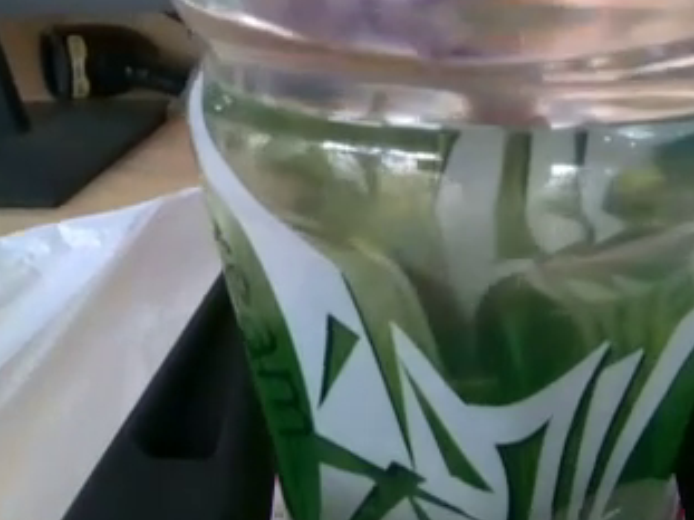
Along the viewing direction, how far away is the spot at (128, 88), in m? 0.638m
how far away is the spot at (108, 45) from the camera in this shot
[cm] 64.4cm
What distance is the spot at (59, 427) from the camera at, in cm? 17.2cm
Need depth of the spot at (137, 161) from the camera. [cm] 49.6cm
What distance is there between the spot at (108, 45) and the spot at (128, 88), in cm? 4.2cm
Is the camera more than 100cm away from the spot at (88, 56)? No
